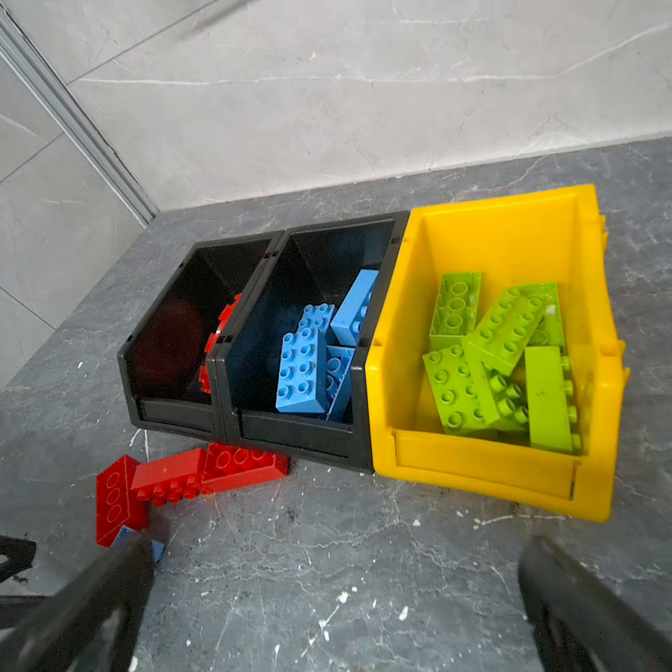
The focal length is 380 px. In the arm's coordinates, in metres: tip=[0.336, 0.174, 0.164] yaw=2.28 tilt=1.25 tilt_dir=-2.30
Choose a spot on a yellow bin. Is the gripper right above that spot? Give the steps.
Yellow bin: pixel (530, 239)
Spot straight below the gripper: (439, 636)
Error right in the image ≈ 0.113 m
Error up in the image ≈ 0.201 m
Image right, in the arm's axes = (cos(yaw), sin(yaw)) = (cos(2.28), sin(2.28)) = (-0.651, 0.759)
Image up, in the arm's axes = (-sin(yaw), cos(yaw)) = (-0.759, -0.651)
Move = error right × image right + error up × image up = 0.113 × (-0.651, 0.759) + 0.201 × (-0.759, -0.651) = (-0.226, -0.045) m
New position = tip + move = (0.336, 0.174) + (-0.226, -0.045) = (0.110, 0.129) m
Length of the move = √((-0.226)² + (-0.045)²) = 0.230 m
Lined up (within 0.02 m)? 0.230 ≥ 0.02, so no
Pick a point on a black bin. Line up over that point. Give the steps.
Black bin: pixel (310, 274)
Spot straight below the gripper: (439, 636)
Error right in the image ≈ -0.068 m
Error up in the image ≈ 0.265 m
Image right, in the arm's axes = (cos(yaw), sin(yaw)) = (cos(2.28), sin(2.28)) = (-0.651, 0.759)
Image up, in the arm's axes = (-sin(yaw), cos(yaw)) = (-0.759, -0.651)
Move = error right × image right + error up × image up = -0.068 × (-0.651, 0.759) + 0.265 × (-0.759, -0.651) = (-0.157, -0.224) m
New position = tip + move = (0.336, 0.174) + (-0.157, -0.224) = (0.179, -0.050) m
Length of the move = √((-0.157)² + (-0.224)²) = 0.274 m
Lined up before the move (within 0.02 m)? 0.274 ≥ 0.02, so no
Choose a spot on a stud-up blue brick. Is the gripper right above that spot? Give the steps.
Stud-up blue brick: pixel (347, 323)
Spot straight below the gripper: (439, 636)
Error right in the image ≈ -0.031 m
Error up in the image ≈ 0.189 m
Image right, in the arm's axes = (cos(yaw), sin(yaw)) = (cos(2.28), sin(2.28)) = (-0.651, 0.759)
Image up, in the arm's axes = (-sin(yaw), cos(yaw)) = (-0.759, -0.651)
Move = error right × image right + error up × image up = -0.031 × (-0.651, 0.759) + 0.189 × (-0.759, -0.651) = (-0.123, -0.147) m
New position = tip + move = (0.336, 0.174) + (-0.123, -0.147) = (0.213, 0.027) m
Length of the move = √((-0.123)² + (-0.147)²) = 0.192 m
Lined up (within 0.02 m)? 0.192 ≥ 0.02, so no
